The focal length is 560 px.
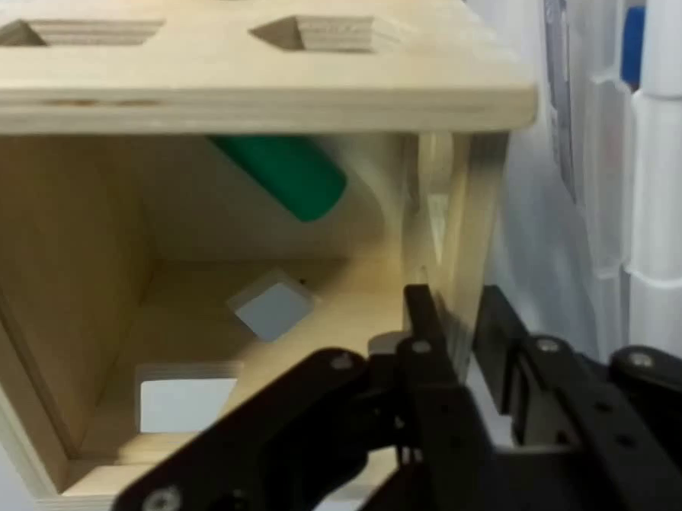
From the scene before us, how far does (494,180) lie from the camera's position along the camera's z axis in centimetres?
13.9

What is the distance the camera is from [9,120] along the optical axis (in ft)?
0.35

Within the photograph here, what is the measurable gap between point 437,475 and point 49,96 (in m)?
0.09

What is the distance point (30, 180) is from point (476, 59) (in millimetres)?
130

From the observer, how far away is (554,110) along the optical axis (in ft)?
0.57

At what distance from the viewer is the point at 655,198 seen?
0.546 feet

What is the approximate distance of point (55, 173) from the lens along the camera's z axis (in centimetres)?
18.4

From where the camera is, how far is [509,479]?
8.6cm

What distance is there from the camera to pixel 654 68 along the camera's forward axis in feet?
0.49

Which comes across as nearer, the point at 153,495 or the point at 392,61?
the point at 153,495

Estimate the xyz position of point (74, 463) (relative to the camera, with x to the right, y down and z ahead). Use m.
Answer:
(-0.084, 0.066, 0.179)

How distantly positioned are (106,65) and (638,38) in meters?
0.14

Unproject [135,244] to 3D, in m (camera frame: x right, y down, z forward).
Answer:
(-0.092, -0.005, 0.252)

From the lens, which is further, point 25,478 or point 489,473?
point 25,478

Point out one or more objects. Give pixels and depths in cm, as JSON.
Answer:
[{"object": "green cylinder", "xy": [293, 177], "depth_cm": 24.2}]

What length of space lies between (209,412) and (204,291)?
6.1 cm

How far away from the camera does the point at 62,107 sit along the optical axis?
0.347 feet

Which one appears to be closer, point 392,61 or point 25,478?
point 392,61
